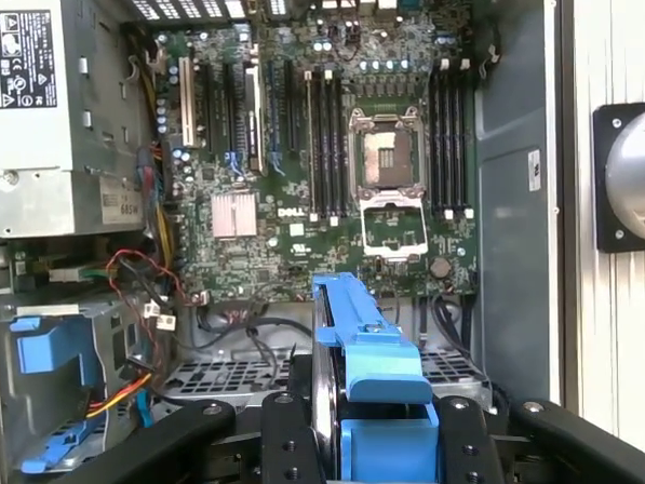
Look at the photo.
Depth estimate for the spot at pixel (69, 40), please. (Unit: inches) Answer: Approximately 11.2 inches
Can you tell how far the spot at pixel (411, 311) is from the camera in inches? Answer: Approximately 18.1 inches
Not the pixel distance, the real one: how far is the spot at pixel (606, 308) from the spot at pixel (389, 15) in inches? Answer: Approximately 15.5 inches
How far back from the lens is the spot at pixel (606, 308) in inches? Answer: Approximately 18.6 inches
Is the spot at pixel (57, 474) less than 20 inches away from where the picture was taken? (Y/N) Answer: Y
